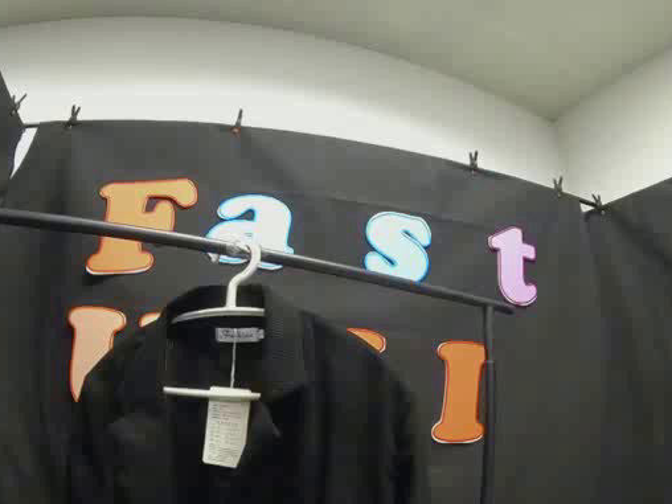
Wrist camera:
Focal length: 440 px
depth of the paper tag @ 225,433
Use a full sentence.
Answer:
From where the picture was taken, the paper tag @ 225,433 is about 40.3 cm away.
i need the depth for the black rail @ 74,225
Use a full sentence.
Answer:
The camera is separated from the black rail @ 74,225 by 39.9 cm.
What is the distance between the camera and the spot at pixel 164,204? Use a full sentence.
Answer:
The photo places the spot at pixel 164,204 at a depth of 109.8 cm.
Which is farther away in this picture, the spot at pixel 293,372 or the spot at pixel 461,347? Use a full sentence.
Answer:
Ranking the spot at pixel 293,372 and the spot at pixel 461,347 by depth, the farther comes out as the spot at pixel 461,347.
